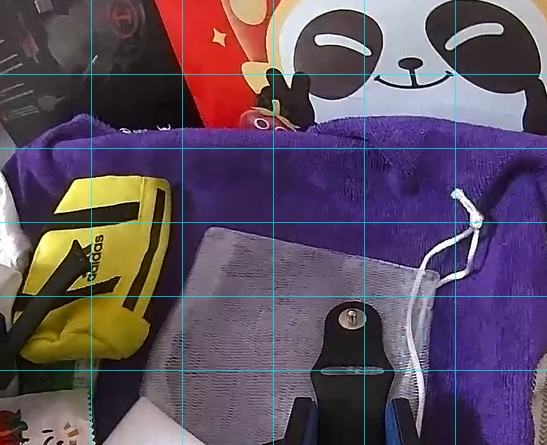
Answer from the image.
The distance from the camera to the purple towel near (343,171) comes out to 6.7 inches.
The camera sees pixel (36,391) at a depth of 5.8 inches.
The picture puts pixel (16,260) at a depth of 8.4 inches.
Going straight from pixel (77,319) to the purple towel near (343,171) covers 4.8 inches.
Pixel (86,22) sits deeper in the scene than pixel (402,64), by 2.0 inches.
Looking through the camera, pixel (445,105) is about 5.7 inches away.
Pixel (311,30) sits 5.8 inches from the camera.
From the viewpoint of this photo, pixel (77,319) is 5.8 inches away.
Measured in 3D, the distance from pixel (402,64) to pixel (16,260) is 8.8 inches.
